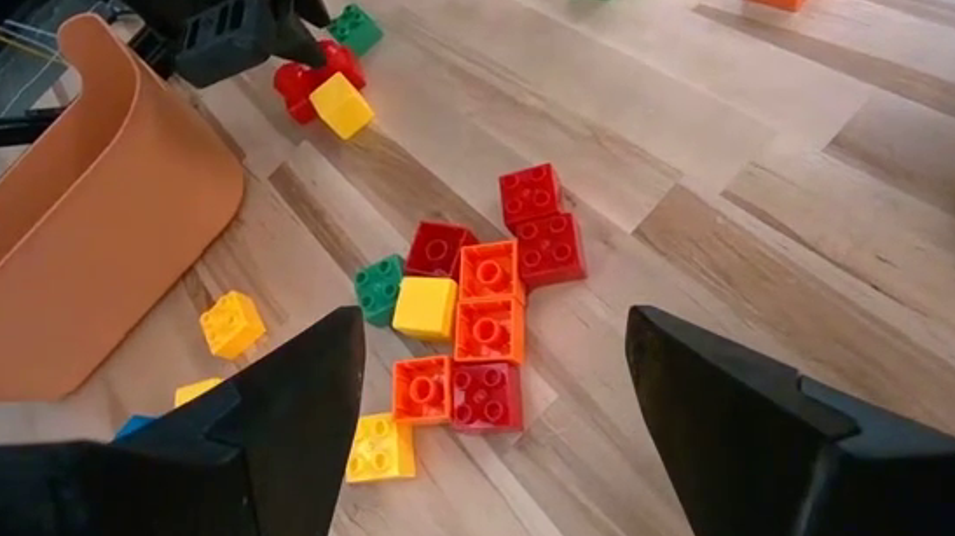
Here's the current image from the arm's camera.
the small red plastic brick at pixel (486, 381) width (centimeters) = 3.4
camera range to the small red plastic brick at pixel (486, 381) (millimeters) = 283
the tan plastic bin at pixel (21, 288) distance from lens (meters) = 0.345
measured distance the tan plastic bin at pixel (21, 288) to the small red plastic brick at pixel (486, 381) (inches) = 11.5
